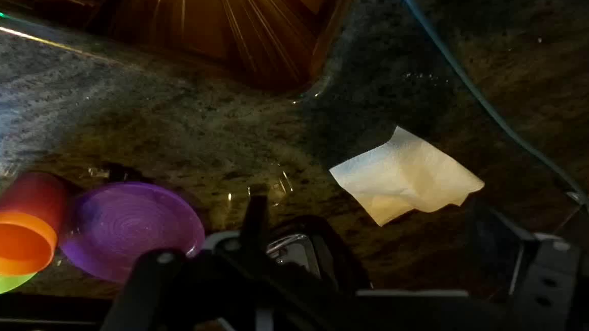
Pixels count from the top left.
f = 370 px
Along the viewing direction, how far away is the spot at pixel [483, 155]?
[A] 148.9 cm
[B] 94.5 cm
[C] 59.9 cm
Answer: C
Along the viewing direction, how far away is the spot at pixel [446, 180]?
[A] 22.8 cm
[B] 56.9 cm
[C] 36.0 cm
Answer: B
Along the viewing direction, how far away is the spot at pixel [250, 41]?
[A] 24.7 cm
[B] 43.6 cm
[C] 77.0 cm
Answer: B
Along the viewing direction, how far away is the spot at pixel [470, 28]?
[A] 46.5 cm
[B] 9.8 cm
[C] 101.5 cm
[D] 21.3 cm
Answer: A
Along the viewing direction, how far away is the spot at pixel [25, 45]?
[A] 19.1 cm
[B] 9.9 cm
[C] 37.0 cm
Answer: C
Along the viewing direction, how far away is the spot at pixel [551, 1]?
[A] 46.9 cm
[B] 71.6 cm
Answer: A
